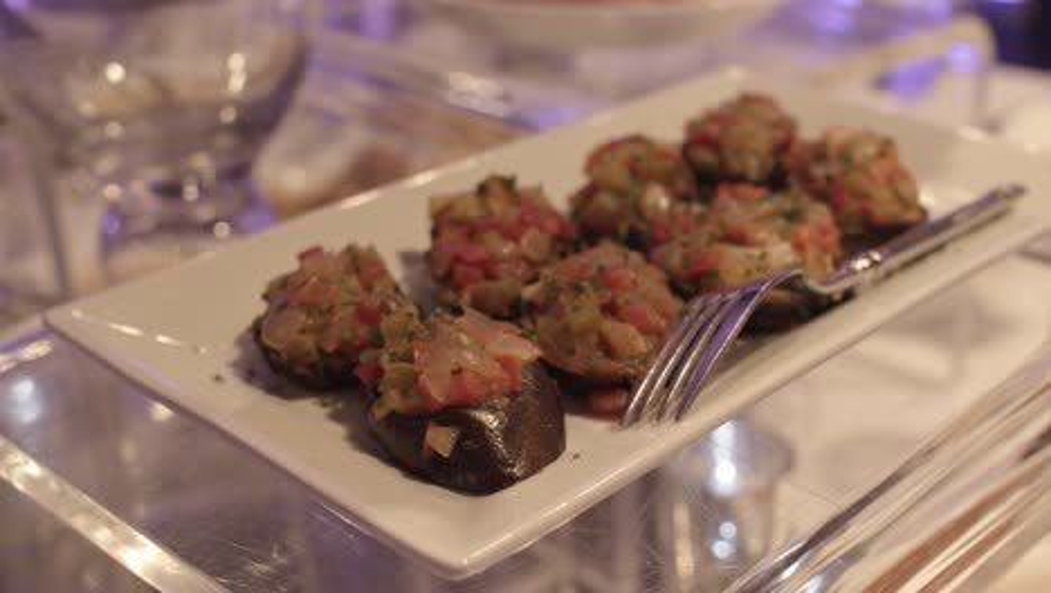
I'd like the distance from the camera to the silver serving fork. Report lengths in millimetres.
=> ~655 millimeters
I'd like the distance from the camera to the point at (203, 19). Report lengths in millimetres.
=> ~936 millimeters
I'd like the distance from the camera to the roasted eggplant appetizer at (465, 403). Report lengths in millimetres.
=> ~612 millimeters
